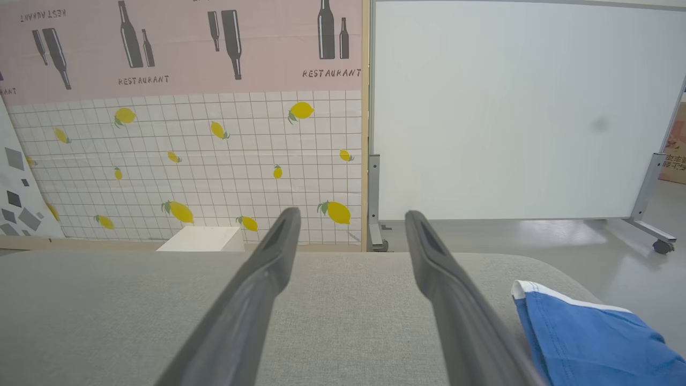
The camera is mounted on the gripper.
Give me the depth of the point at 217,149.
87.9 cm.

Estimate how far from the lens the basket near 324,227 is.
The camera can't see the basket from here.

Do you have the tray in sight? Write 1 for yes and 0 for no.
0

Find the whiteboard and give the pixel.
508,107

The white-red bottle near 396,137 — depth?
There isn't a white-red bottle in this view.

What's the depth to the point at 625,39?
82.6 cm.

